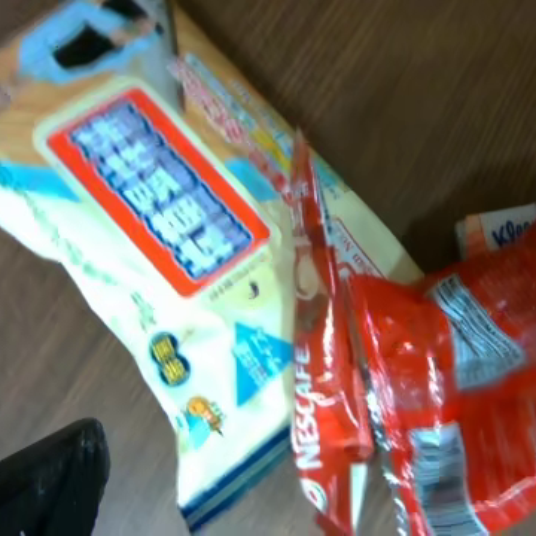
Should the hand be moved left or right to match up with the cream plastic pack at (151, 209)?
=> left
Compute the up-down displacement of the cream plastic pack at (151, 209) from the gripper's pointing axis in the tool frame. Answer in cm.
=> up: 1.6cm
